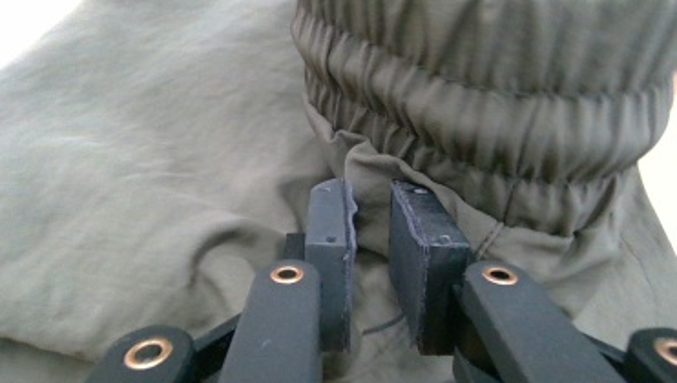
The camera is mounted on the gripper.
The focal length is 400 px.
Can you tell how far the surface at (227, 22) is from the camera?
Roughly 20.1cm.

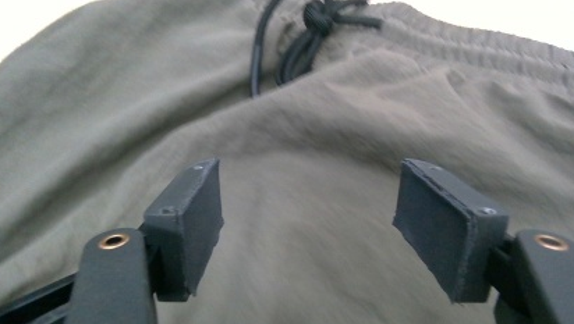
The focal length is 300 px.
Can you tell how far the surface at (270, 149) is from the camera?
Roughly 18.5cm.

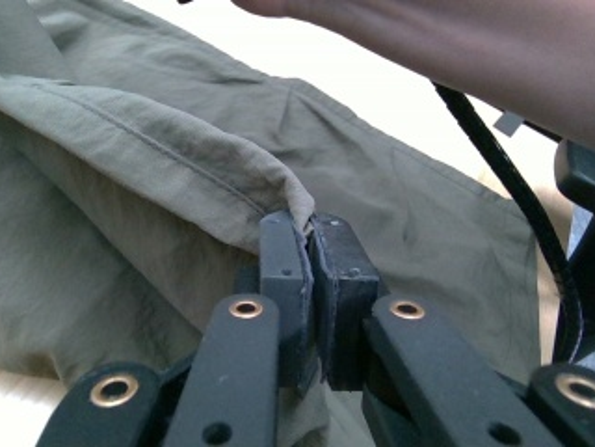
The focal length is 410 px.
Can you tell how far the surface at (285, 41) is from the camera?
Roughly 40.4cm.

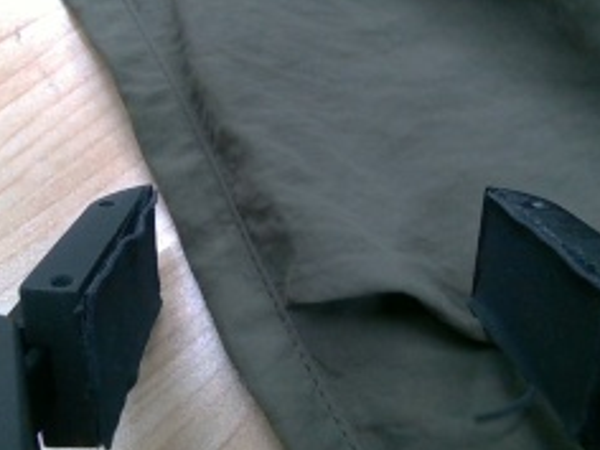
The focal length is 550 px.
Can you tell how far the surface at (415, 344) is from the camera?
Roughly 9.4cm.

